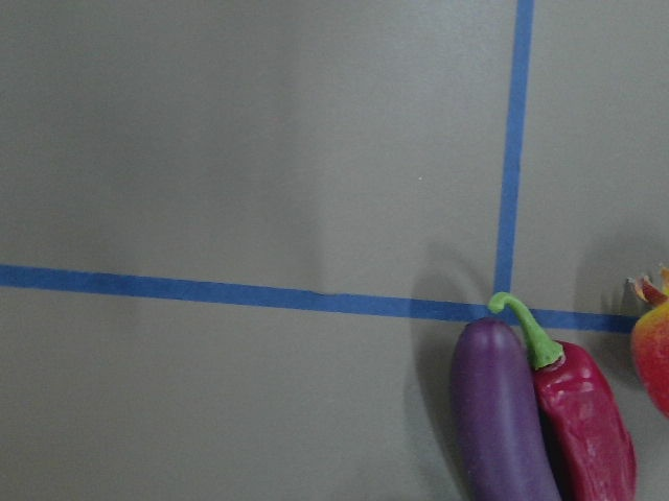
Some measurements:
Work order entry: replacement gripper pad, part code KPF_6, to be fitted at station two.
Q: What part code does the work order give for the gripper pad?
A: KPF_6
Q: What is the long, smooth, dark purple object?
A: An eggplant
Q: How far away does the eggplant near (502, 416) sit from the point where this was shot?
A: Around 21.8 cm.
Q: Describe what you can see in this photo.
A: A flat greyish surface is marked with lines that cross near the right side. Some produce lies towards the lower right, including a long vegetable next to a chili pepper. Another rounded, fruit-like item is cut off by the right edge.
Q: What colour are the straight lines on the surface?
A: Blue
